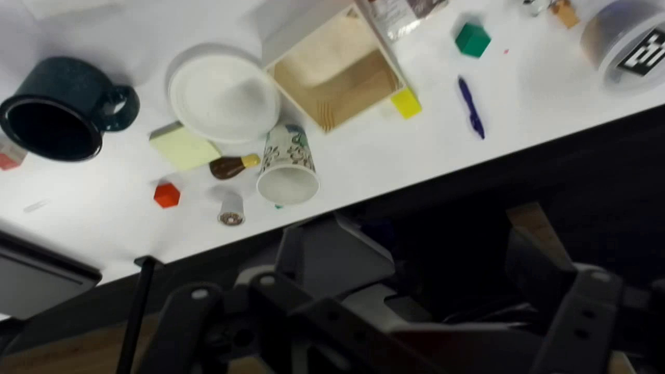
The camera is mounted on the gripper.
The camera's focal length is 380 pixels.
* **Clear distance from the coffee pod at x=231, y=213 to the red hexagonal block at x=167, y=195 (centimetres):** 7cm
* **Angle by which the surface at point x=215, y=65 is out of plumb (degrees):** 79°
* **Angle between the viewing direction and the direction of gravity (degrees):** 51°
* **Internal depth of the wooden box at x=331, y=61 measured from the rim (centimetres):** 6cm
